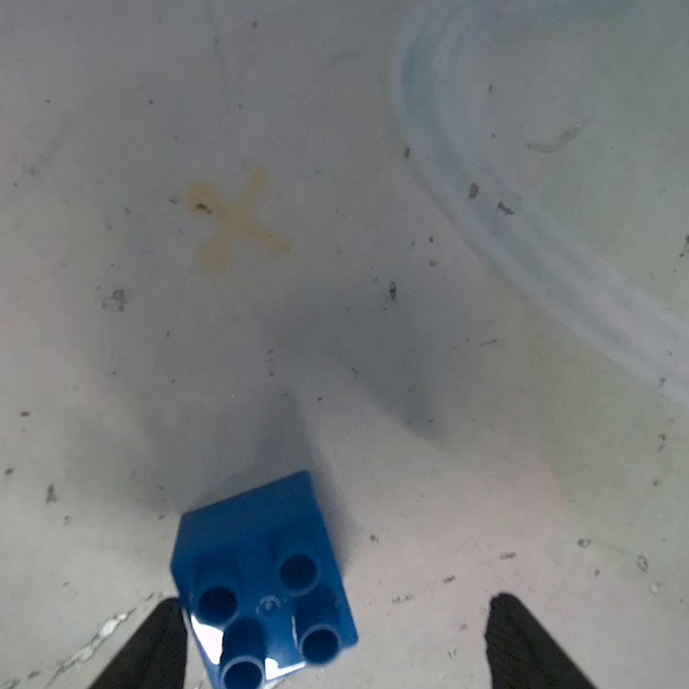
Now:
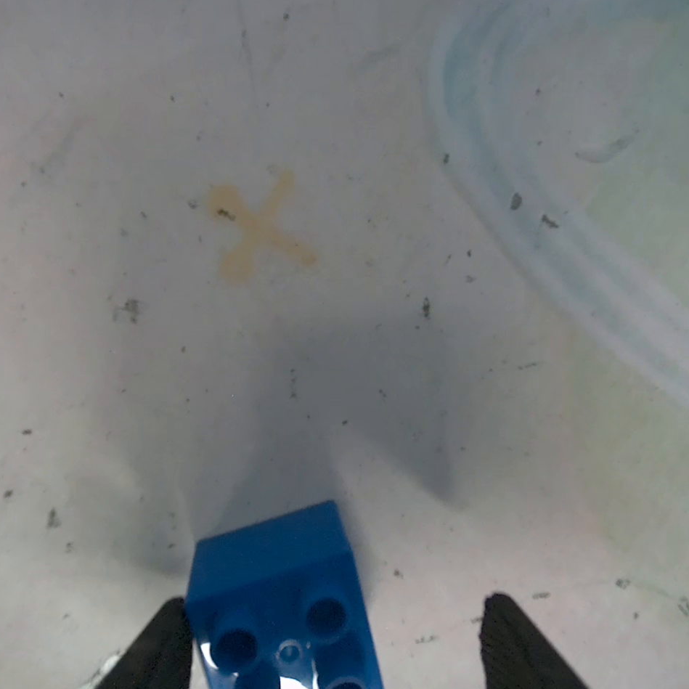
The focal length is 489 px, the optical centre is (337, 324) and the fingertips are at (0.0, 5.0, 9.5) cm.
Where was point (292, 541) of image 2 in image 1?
[268, 507]
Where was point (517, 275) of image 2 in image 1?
[476, 259]
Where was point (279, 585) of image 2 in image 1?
[255, 545]
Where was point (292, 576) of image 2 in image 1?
[267, 537]
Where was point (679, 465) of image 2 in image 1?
[633, 431]
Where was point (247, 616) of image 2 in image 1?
[226, 574]
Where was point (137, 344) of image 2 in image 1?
[125, 330]
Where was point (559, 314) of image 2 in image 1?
[516, 293]
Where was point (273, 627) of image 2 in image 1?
[251, 584]
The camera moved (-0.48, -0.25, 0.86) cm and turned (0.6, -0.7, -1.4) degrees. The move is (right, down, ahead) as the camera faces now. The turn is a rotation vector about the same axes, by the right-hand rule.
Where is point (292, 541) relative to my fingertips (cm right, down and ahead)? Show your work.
Same point in image 1: (268, 507)
Lens distortion: small
Without the rotation = (268, 507) rotated by (-0.6, 0.7, 1.4) degrees = (269, 511)
Parallax in y = 511 - 541 = -30 px
Pixels from centre = 511 - 324 = 187 px
Depth = (focal length × move down - pixels from centre × move ahead) / parallax = (489 × (-0.25) - 187 × 0.86) / (-30) = (-122.25 - 160.82) / (-30) = -283.07 / (-30) = 9.4 cm
Right of the camera ≈ -0.9 cm
Down from the camera ≈ 3.9 cm
From the fingertips = (right, down, depth) - fingertips = (-0.9, 3.9, 9.4) - (0.0, 5.0, 9.5) = (-0.9, -1.1, -0.1) cm
Would the fingertips close on that exact spot? maybe
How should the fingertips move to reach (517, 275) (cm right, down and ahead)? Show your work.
Same point in image 1: (476, 259)
Lens distortion: small
Without the rotation = (476, 259) rotated by (-0.6, 0.7, 1.4) degrees = (484, 267)
Parallax in x = 484 - 517 = -33 px
Pixels from centre = 484 - 337 = 147 px
Depth = (focal length × move right - pixels from centre × move ahead) / parallax = (489 × (-0.48) - 147 × 0.86) / (-33) = (-234.72 - 126.42) / (-33) = -361.14 / (-33) = 10.9 cm
Right of the camera = (x - centre x) × depth / focal length = (517 - 337) × 10.9 / 489 = 4.0 cm
Down from the camera = (y - centre y) × depth / focal length = (275 - 324) × 10.9 / 489 = -1.1 cm
From the fingertips = (right, down, depth) - fingertips = (4.0, -1.1, 10.9) - (0.0, 5.0, 9.5) = (4.0, -6.1, 1.4) cm
Would the fingertips close on that exact spot? no
